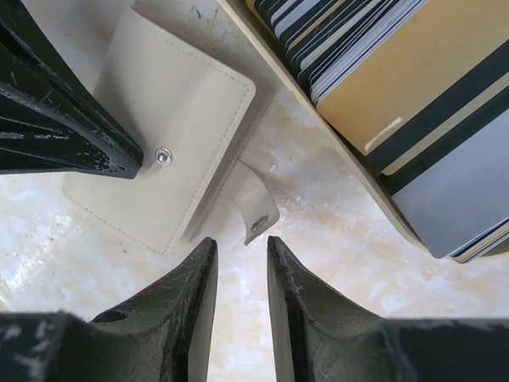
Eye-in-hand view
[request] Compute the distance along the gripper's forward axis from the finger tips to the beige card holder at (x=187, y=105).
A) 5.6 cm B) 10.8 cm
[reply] A)
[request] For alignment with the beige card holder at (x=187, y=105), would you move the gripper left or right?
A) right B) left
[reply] B)
